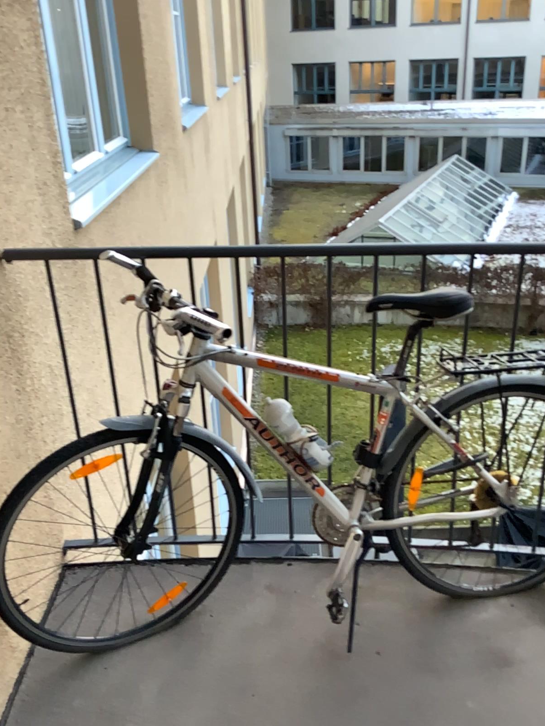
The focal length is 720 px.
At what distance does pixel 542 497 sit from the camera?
7.38 feet

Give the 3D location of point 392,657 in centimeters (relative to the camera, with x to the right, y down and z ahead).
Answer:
(32, 79, 190)

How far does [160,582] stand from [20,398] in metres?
0.70

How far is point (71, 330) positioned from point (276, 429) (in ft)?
3.77

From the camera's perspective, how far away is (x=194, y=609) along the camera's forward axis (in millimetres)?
2085

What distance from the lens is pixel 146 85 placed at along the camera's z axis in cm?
424

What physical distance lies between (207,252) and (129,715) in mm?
1183

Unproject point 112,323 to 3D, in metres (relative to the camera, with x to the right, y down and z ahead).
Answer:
(-0.72, -0.18, 3.28)

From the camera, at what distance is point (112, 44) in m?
3.88

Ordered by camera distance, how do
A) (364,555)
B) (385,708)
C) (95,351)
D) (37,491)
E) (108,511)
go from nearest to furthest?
(385,708) < (37,491) < (364,555) < (108,511) < (95,351)

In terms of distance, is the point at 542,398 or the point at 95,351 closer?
the point at 542,398

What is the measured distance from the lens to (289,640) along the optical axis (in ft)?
6.47

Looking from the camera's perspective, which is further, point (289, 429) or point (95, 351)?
point (95, 351)

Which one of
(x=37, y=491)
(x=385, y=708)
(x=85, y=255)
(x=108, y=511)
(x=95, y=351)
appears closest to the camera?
(x=385, y=708)

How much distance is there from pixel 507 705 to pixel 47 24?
3.08 m

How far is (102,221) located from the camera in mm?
3481

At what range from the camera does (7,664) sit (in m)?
1.87

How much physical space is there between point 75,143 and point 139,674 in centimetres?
250

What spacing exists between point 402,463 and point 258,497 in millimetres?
603

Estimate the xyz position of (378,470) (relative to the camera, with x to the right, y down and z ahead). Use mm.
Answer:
(293, 298, 1979)

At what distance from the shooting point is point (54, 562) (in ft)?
7.07

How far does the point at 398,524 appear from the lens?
209 cm

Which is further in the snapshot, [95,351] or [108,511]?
[95,351]
